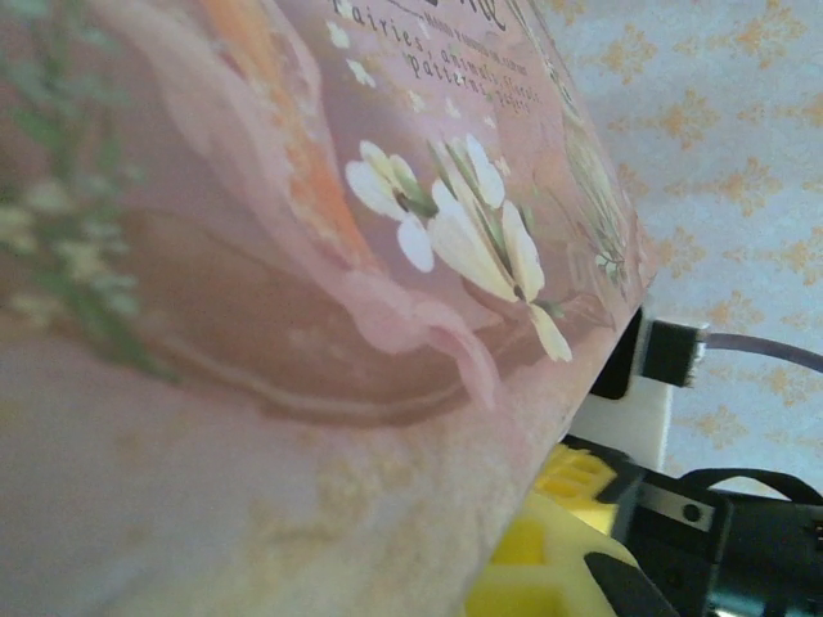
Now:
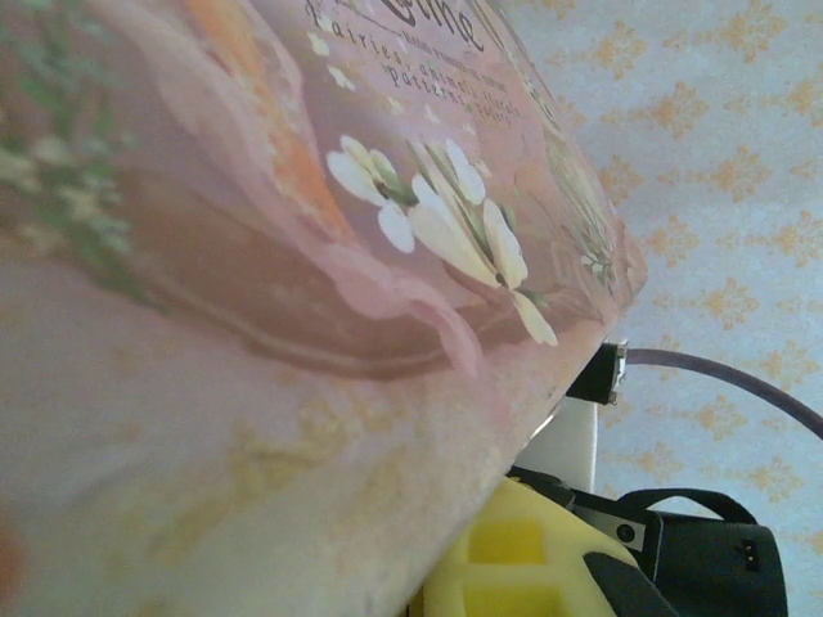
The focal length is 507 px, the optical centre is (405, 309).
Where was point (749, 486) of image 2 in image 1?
[822, 455]
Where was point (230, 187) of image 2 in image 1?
moved
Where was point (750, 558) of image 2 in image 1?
moved
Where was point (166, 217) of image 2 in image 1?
moved
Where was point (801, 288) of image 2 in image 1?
out of view
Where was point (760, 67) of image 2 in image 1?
out of view
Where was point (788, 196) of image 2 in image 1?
out of view
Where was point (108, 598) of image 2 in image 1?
out of view
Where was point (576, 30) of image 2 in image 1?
out of view
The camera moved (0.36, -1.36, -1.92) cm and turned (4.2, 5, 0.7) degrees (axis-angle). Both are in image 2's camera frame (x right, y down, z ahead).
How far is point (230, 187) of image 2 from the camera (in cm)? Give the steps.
Same point in image 1: it moved, so can't triangulate
Estimated depth ≈ 5.8 cm
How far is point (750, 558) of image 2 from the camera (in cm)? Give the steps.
Same point in image 1: it moved, so can't triangulate
Estimated depth ≈ 21.4 cm
